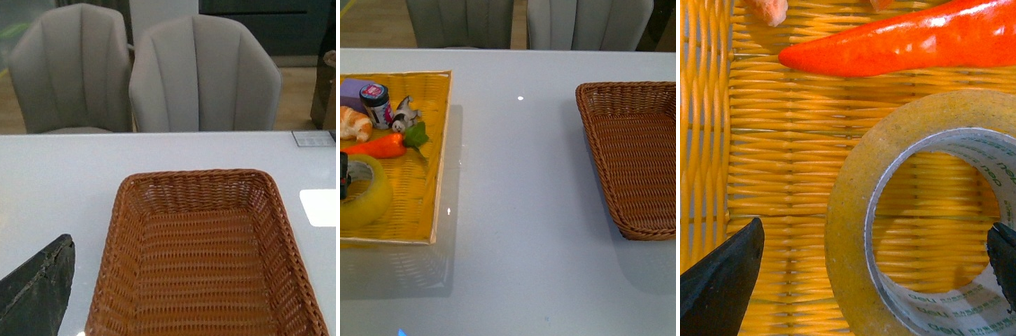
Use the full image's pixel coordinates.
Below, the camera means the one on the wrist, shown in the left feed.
how much distance between gripper fingers and the basket located at column 202, row 278
In inches, please.
Approximately 16.0 inches.
